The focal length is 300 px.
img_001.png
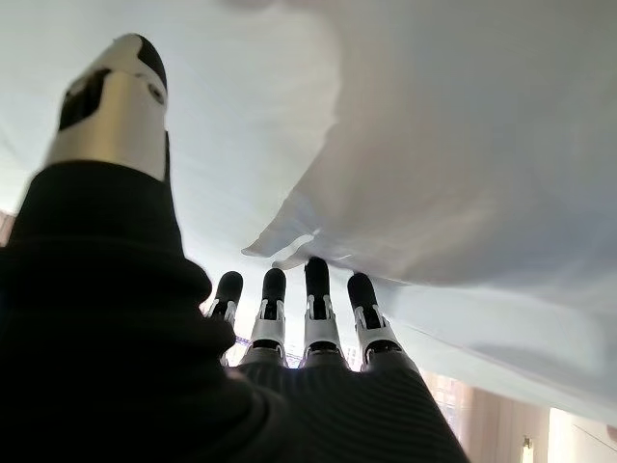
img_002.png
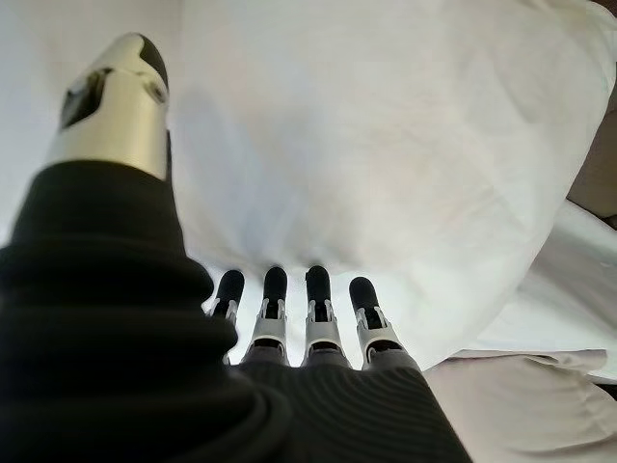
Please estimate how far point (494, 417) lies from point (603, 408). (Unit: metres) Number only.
0.148

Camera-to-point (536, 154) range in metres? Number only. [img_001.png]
0.100

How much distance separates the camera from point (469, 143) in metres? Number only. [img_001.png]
0.104

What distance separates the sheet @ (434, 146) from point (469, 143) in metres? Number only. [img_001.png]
0.011

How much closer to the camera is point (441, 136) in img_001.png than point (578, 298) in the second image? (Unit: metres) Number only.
0.251

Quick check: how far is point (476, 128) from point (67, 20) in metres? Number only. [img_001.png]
0.165

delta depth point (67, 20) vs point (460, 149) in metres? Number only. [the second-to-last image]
0.024

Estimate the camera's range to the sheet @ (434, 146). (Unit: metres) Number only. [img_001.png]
0.108

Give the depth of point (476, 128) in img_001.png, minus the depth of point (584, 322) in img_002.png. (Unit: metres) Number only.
-0.249

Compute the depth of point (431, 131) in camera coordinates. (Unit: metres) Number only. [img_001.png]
0.105

